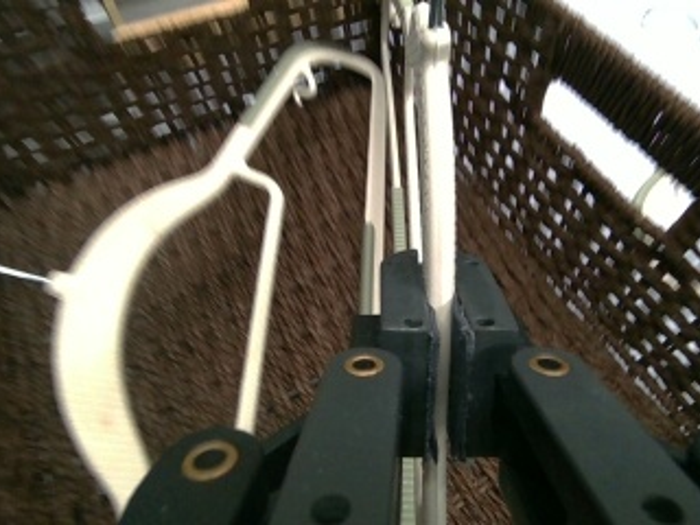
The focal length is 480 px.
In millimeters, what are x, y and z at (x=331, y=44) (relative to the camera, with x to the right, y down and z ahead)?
(-11, -139, 304)

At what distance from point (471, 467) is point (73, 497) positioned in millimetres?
167

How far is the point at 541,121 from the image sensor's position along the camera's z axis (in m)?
0.218

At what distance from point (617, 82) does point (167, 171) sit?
0.777 feet

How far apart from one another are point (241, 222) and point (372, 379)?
0.215 meters

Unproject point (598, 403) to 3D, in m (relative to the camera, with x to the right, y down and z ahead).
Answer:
(0.033, 0.019, 0.061)

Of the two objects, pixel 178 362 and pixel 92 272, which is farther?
pixel 178 362

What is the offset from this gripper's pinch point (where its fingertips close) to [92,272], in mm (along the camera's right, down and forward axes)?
(-105, -4, 56)

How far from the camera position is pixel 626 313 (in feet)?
0.700

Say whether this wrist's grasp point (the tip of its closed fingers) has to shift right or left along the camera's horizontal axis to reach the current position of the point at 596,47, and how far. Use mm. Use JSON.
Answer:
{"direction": "right", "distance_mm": 76}

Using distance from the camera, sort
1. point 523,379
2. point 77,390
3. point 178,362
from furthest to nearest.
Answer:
point 178,362, point 77,390, point 523,379

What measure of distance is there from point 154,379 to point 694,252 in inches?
9.27

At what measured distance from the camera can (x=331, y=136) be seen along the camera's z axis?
0.301 meters

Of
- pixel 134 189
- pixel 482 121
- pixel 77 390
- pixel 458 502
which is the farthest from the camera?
pixel 134 189

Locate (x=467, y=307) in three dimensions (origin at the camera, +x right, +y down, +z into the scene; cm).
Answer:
(2.1, 0.8, 8.4)

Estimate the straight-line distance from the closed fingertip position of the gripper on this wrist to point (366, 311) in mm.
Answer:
130

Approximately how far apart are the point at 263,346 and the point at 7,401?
10.6cm

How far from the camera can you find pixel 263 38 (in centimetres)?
28.0

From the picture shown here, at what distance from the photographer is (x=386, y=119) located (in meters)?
0.306

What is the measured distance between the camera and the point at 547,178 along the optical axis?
0.742ft

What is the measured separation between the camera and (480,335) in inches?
3.03

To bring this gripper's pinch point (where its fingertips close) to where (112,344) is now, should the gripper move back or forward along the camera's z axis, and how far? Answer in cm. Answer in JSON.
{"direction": "forward", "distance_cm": 4.7}

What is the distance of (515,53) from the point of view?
214 mm

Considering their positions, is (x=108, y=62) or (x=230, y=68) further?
(x=230, y=68)

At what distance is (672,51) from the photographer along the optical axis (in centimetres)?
36.4

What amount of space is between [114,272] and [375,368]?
13.1cm

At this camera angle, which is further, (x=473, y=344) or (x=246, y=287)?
(x=246, y=287)
